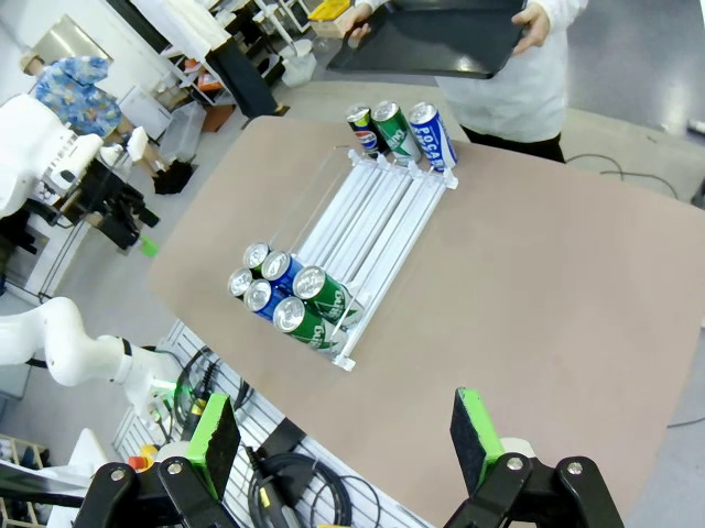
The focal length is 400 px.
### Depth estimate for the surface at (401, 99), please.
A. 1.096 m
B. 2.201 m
B

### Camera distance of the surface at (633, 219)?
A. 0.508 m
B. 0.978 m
A

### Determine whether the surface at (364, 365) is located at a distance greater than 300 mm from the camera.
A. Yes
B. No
A

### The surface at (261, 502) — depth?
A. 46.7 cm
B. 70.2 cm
B

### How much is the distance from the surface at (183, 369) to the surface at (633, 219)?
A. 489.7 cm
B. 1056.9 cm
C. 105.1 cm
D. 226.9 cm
C

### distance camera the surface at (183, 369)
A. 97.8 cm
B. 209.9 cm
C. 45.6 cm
A

